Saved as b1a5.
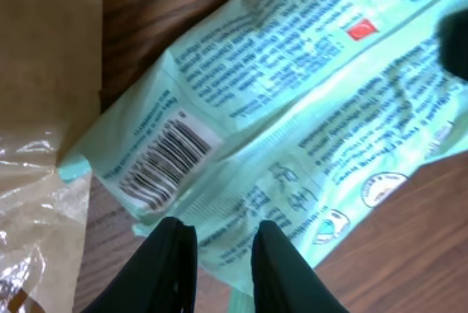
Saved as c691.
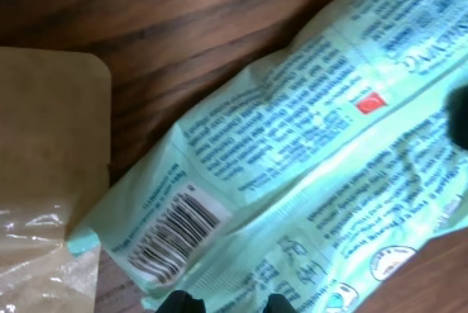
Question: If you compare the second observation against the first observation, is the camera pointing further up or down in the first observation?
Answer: Down

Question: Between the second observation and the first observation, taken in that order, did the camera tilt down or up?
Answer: Down

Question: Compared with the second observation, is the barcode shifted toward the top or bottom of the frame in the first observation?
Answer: Top

